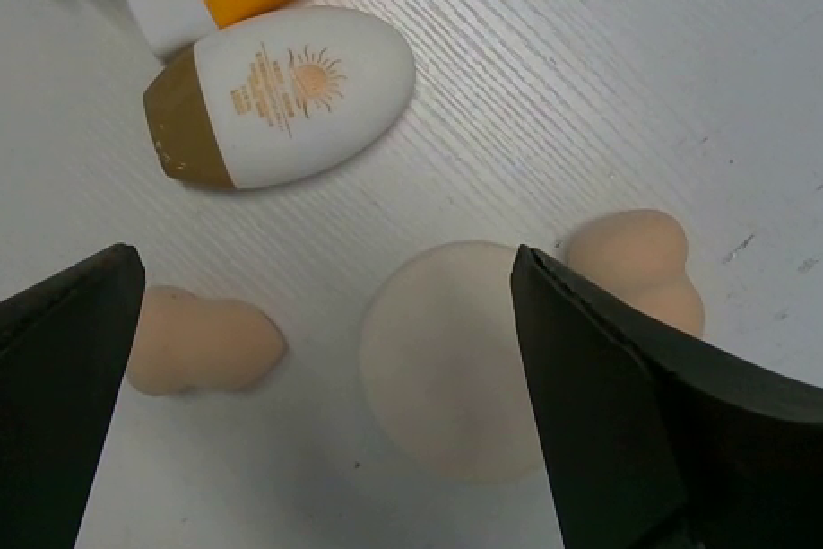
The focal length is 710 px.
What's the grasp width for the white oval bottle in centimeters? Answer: Approximately 6.0 centimetres.
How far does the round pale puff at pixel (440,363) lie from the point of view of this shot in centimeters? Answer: Approximately 26.6 centimetres.
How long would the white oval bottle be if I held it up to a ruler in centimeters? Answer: Probably 10.0 centimetres.
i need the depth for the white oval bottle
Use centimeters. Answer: Maybe 24.9 centimetres.
